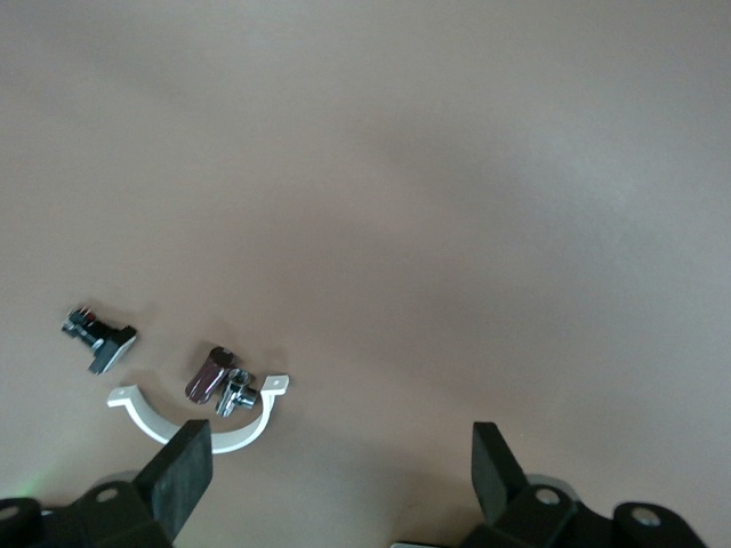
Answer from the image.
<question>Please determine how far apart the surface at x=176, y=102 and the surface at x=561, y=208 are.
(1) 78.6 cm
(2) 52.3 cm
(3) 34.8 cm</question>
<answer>(3)</answer>
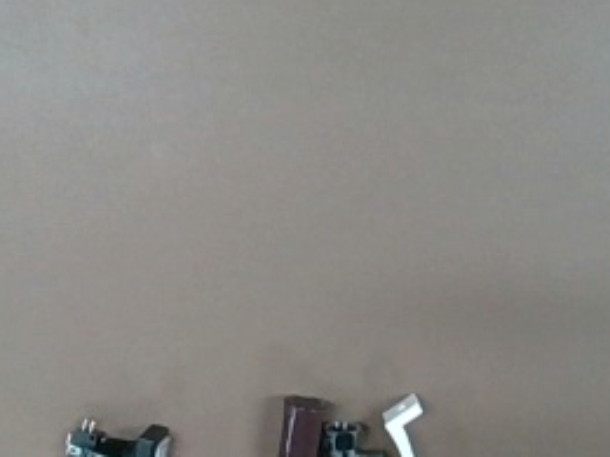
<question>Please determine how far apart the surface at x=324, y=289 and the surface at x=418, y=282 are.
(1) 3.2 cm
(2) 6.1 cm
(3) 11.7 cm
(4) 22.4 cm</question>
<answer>(2)</answer>
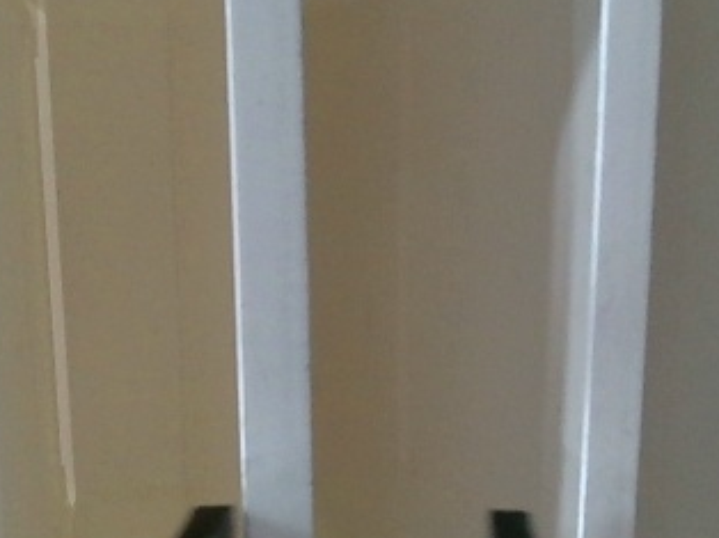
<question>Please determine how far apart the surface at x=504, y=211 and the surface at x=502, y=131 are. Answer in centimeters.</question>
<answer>1.9 cm</answer>
